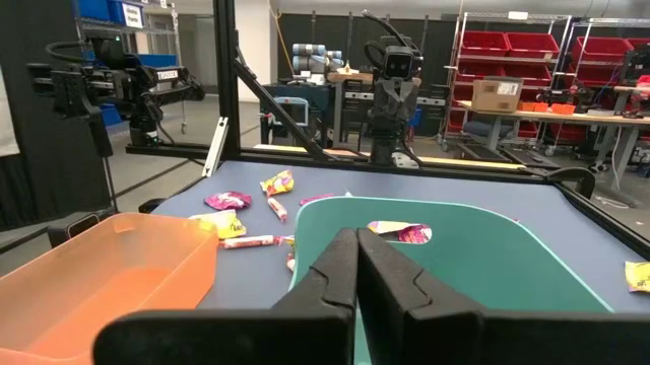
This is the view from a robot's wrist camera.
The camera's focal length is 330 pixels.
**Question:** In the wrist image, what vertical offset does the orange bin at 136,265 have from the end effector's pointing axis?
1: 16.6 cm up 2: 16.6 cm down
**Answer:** 2: 16.6 cm down

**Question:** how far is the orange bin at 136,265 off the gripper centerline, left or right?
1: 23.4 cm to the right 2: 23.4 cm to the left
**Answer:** 2: 23.4 cm to the left

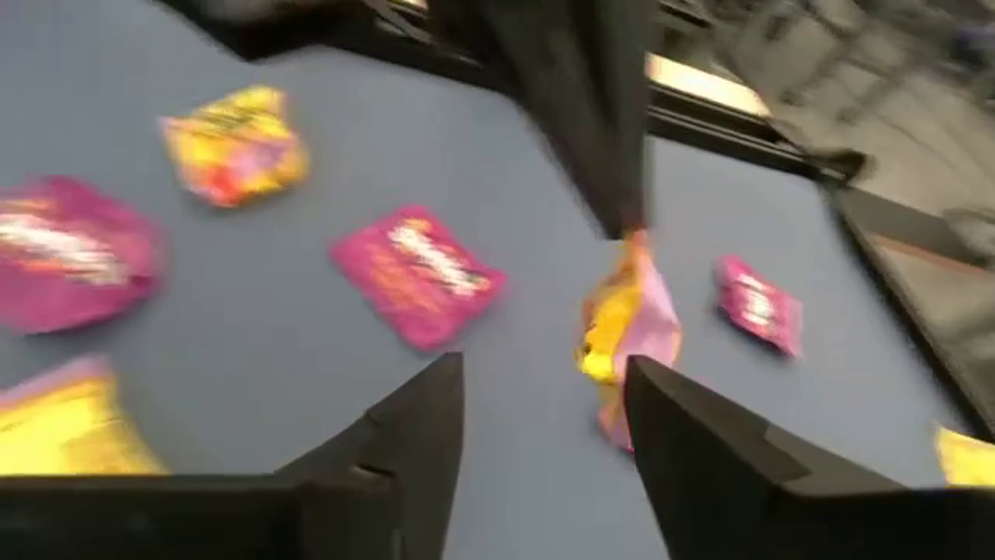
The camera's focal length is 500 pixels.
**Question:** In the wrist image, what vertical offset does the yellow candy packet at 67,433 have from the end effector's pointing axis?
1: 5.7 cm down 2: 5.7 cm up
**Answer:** 1: 5.7 cm down

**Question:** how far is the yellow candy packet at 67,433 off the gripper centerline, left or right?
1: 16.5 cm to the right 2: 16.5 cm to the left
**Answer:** 2: 16.5 cm to the left

